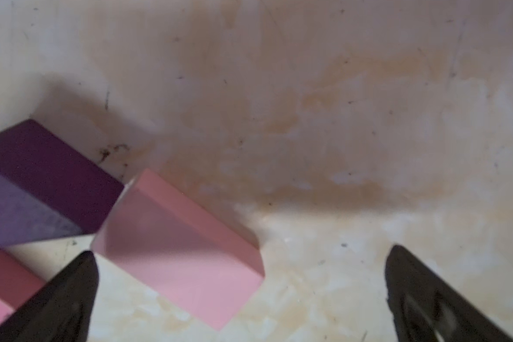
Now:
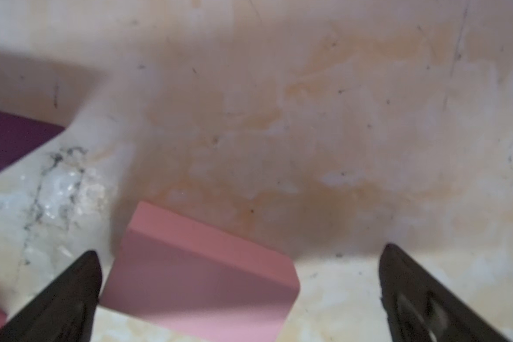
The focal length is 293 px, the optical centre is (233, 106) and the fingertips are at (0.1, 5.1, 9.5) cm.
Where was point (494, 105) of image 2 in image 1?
[483, 117]
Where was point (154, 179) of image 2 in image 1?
[187, 174]
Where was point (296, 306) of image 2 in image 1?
[304, 288]
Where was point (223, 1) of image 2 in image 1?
[252, 23]
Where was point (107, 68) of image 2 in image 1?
[151, 77]
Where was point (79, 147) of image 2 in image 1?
[124, 145]
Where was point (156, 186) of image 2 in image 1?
[188, 179]
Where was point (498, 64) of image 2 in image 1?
[487, 83]
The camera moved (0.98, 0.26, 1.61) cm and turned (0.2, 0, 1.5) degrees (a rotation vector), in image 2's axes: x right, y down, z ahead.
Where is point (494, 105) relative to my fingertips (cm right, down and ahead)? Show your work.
In image 1: (483, 117)
Lens distortion: small
With the camera's turn undone = (483, 117) rotated by (-0.2, 0, -1.5) degrees = (483, 111)
Disparity in x = 483 − 494 = -11 px
Pixels from centre = 483 − 233 = 250 px
Depth = (focal length × move right − pixels from centre × move ahead) ÷ disparity = (293 × 0.98 − 250 × 1.61) ÷ (-11) = (287.14 − 402.5) ÷ (-11) = -115.36 ÷ (-11) = 10.5 cm
Right of the camera = (x − centre x) × depth ÷ focal length = (494 − 233) × 10.5 ÷ 293 = 9.4 cm
Down from the camera = (y − centre y) × depth ÷ focal length = (105 − 106) × 10.5 ÷ 293 = 0.0 cm
From the fingertips = (right, down, depth) − fingertips = (9.4, 0.0, 10.5) − (0.1, 5.1, 9.5) = (9.3, -5.1, 1.0) cm
Between the fingers? no
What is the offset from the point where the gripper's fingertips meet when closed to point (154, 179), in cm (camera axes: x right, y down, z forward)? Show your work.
In image 1: (187, 174)
Lens distortion: small
With the camera's turn undone = (187, 174) rotated by (-0.2, 0, -1.5) degrees = (189, 176)
Disparity in x = 189 − 154 = 35 px
Pixels from centre = 189 − 233 = -44 px
Depth = (focal length × move right − pixels from centre × move ahead) ÷ disparity = (293 × 0.98 − (-44) × 1.61) ÷ 35 = (287.14 − (-70.84)) ÷ 35 = 357.98 ÷ 35 = 10.2 cm
Right of the camera = (x − centre x) × depth ÷ focal length = (154 − 233) × 10.2 ÷ 293 = -2.8 cm
Down from the camera = (y − centre y) × depth ÷ focal length = (179 − 106) × 10.2 ÷ 293 = 2.5 cm
From the fingertips = (right, down, depth) − fingertips = (-2.8, 2.5, 10.2) − (0.1, 5.1, 9.5) = (-2.9, -2.6, 0.7) cm
Between the fingers? no
